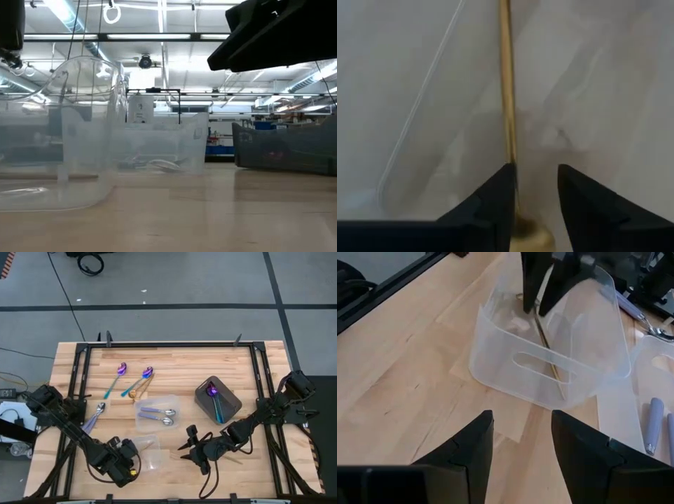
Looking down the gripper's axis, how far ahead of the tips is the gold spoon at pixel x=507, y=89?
2.9cm.
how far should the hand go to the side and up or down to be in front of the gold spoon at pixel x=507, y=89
Left 1.5cm, then up 3.5cm.
